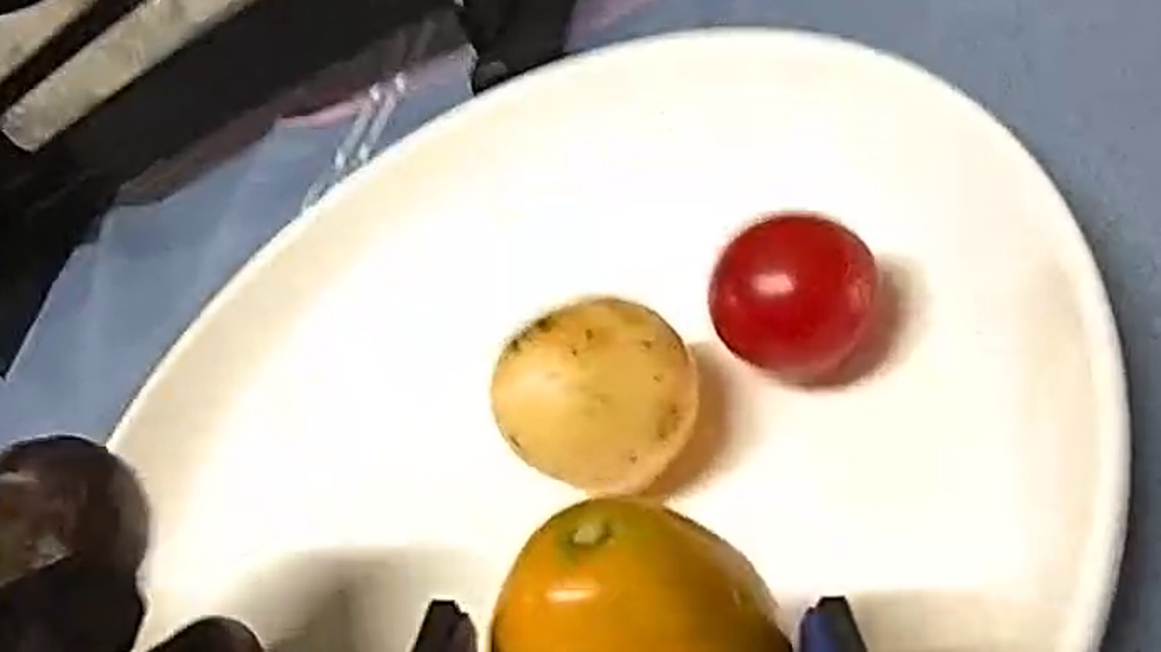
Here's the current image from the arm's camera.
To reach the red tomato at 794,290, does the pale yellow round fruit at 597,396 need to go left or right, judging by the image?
right

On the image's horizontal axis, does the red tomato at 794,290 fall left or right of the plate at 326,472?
right

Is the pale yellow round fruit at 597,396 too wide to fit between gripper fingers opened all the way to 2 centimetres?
yes

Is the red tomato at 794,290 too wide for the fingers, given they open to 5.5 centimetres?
no

